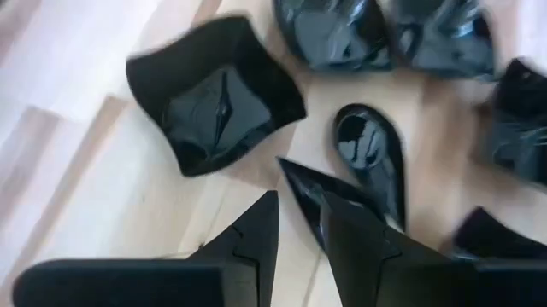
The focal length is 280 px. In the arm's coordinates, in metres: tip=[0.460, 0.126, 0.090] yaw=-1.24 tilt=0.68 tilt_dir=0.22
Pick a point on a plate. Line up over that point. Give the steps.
Plate: pixel (291, 169)
Going straight down, the gripper lands at: (278, 218)
Error right in the picture ~ 0.006 m
Error up in the picture ~ 0.029 m
Picture right, in the arm's axes = (cos(yaw), sin(yaw)) = (cos(-1.24), sin(-1.24)) = (0.325, -0.946)
Picture up, in the arm's axes = (-sin(yaw), cos(yaw)) = (0.946, 0.325)
Move = error right * picture right + error up * picture up = 0.006 * (0.325, -0.946) + 0.029 * (0.946, 0.325) = (0.029, 0.004) m
Goal = tip + move = (0.460, 0.126) + (0.029, 0.004) = (0.489, 0.130) m
Distance to move = sqrt(0.029**2 + 0.004**2) = 0.029 m
Lined up before the move (within 0.02 m)? 0.029 >= 0.02, so no
